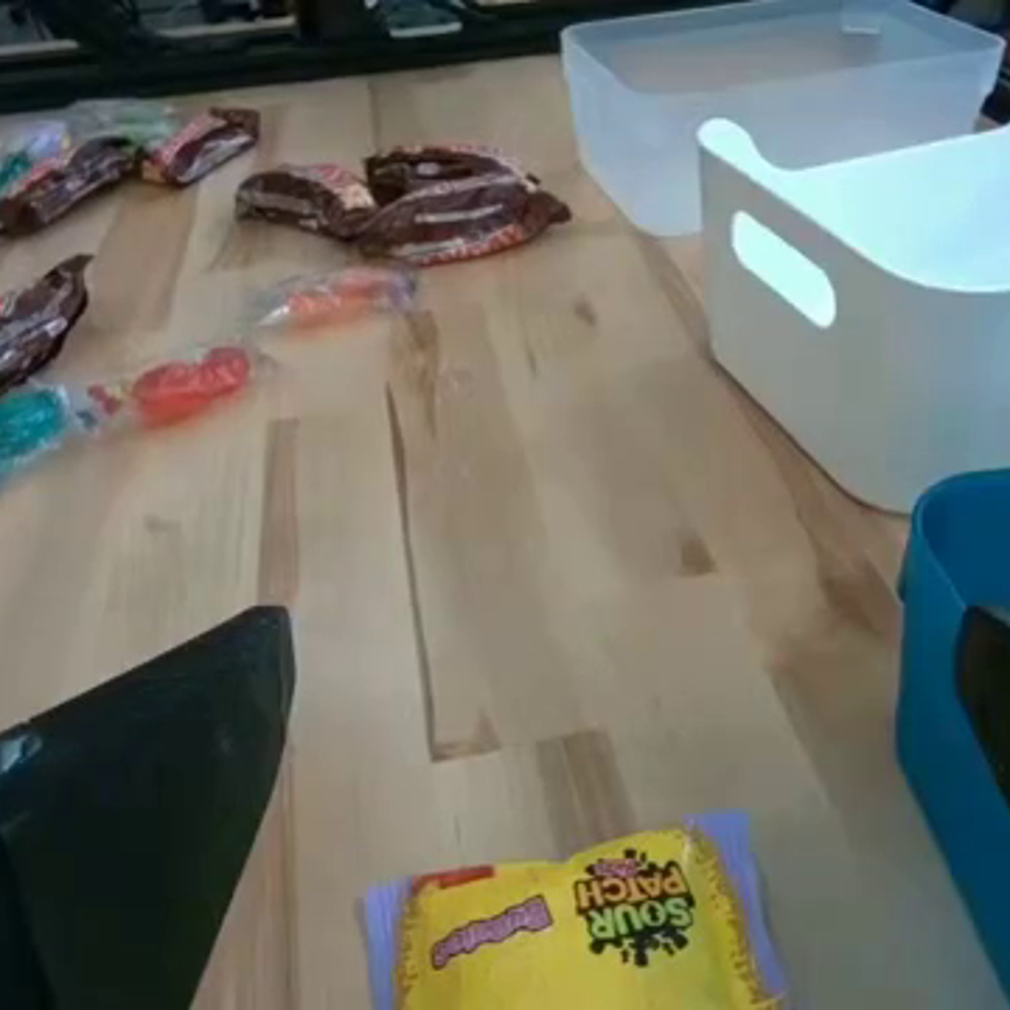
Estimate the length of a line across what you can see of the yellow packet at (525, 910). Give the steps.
Physical size ≈ 8.0 cm
Endpoints: (363, 910), (764, 910)
Size in pixels = 764 − 363 = 401 px
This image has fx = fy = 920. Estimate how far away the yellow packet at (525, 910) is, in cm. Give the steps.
Depth = focal length × physical size / size in pixels = 920 × 8.0 / 401 = 18.4 cm
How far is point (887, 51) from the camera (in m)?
0.51
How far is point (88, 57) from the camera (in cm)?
59.5
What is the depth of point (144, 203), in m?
0.42
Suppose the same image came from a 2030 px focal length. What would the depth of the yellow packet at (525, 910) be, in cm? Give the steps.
Depth = focal length × physical size / size in pixels = 2030 × 8.0 / 401 = 40.5 cm
